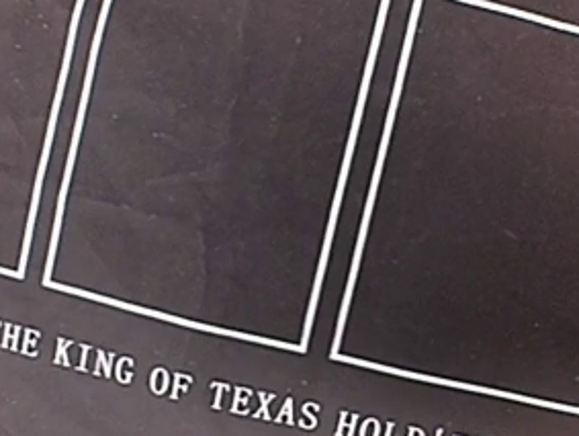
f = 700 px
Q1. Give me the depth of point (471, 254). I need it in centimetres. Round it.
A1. Point (471, 254) sits about 17 cm away.

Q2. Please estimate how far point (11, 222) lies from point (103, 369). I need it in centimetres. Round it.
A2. Approximately 5 cm.

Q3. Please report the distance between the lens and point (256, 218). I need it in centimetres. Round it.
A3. Point (256, 218) sits about 17 cm away.

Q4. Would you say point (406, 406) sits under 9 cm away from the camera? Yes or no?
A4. No.

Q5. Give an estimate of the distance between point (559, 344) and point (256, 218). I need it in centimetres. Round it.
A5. It comes to 8 cm.

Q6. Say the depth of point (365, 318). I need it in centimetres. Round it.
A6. Its depth is about 17 cm.

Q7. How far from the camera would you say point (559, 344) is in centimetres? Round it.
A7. Depth: 16 cm.

